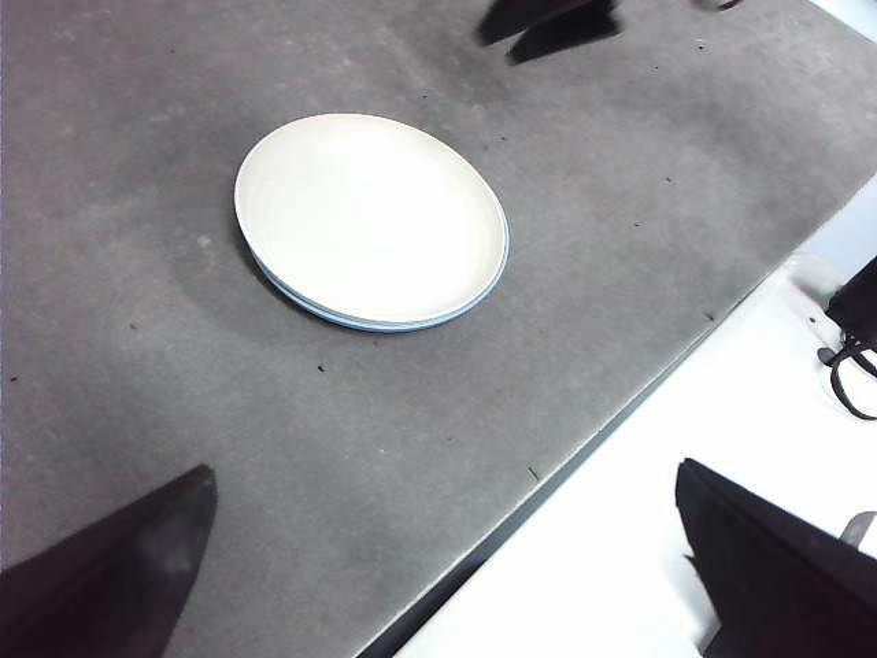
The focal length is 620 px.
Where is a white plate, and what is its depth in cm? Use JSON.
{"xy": [363, 215], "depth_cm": 49.0}
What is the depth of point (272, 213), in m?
0.459
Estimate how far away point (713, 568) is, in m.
0.107
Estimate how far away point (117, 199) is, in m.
0.463
